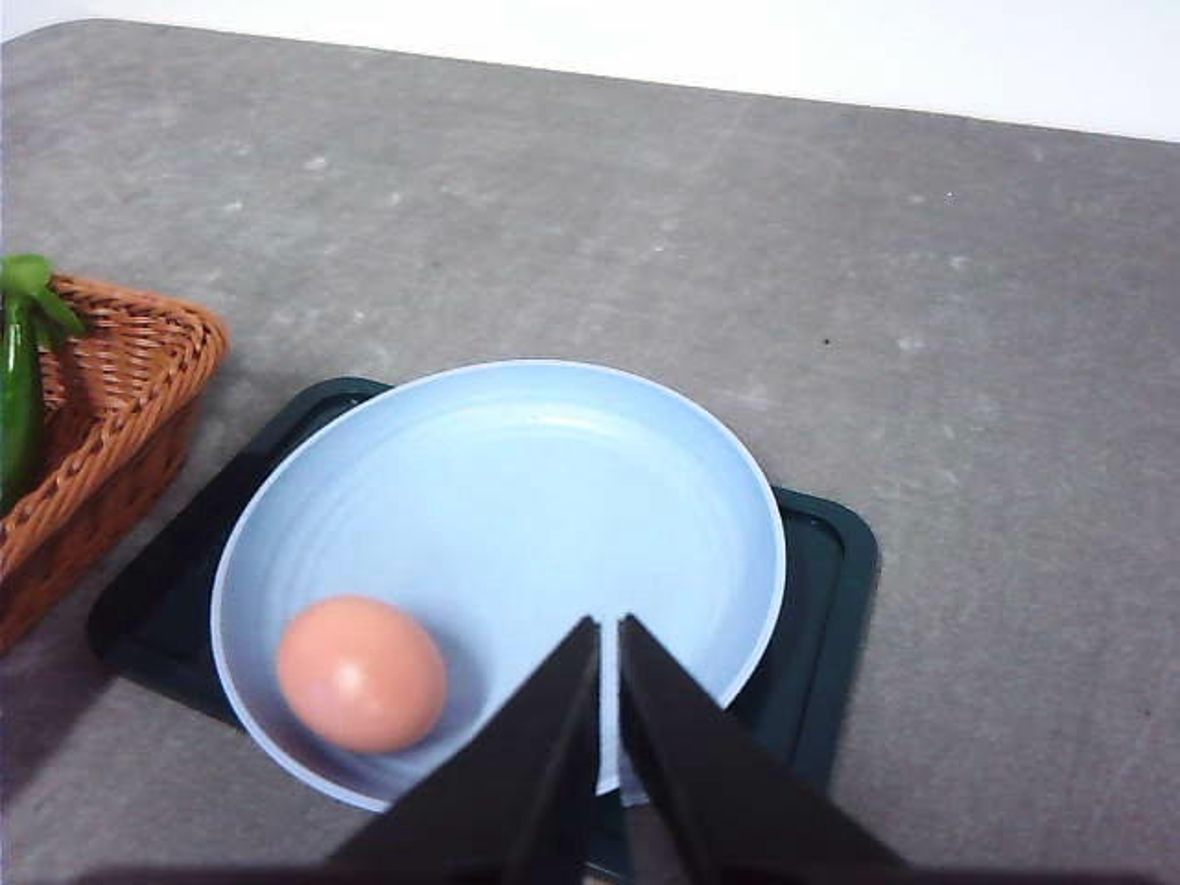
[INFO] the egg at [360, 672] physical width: 5.4 centimeters
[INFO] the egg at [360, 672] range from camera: 24.7 centimeters
